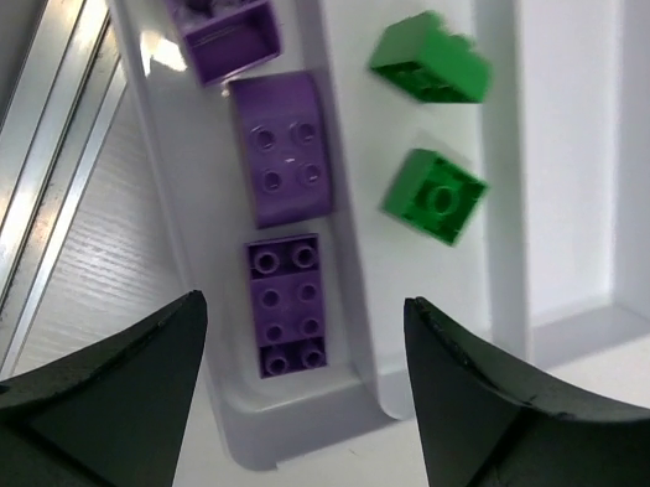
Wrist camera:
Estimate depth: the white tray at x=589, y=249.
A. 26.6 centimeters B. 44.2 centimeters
A. 26.6 centimeters

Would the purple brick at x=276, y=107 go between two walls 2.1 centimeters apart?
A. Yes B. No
B. No

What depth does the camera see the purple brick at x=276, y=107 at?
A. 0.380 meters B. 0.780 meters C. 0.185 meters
C. 0.185 meters

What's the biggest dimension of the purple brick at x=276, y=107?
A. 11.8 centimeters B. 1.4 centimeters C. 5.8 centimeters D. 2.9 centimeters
C. 5.8 centimeters

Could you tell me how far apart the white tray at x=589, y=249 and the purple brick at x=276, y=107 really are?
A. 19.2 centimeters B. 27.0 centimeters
A. 19.2 centimeters

